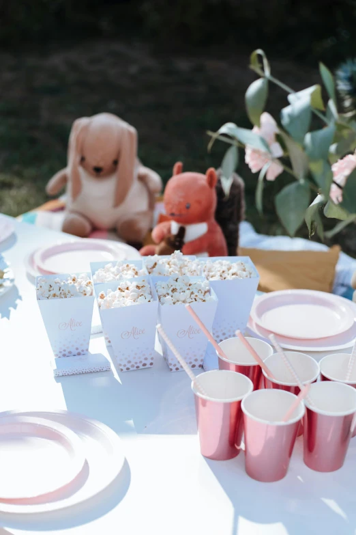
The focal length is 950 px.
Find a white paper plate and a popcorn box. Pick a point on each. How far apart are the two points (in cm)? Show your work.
White paper plate: at (79, 255), depth ~ 169.9 cm
Popcorn box: at (70, 332), depth ~ 134.5 cm
Gap in the image plane ~ 11.6 cm
Depth gap = 169.9 - 134.5 = 35.4 cm
Distance = sqrt(gap in the image plane**2 + depth gap**2) = sqrt(11.6**2 + 35.4**2) = 37.3 cm
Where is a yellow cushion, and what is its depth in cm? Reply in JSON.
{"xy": [294, 268], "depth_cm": 211.0}
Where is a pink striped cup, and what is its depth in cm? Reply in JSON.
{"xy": [269, 433], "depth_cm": 114.5}
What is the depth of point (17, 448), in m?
1.213
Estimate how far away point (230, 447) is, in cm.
120.0
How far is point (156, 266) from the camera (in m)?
1.402
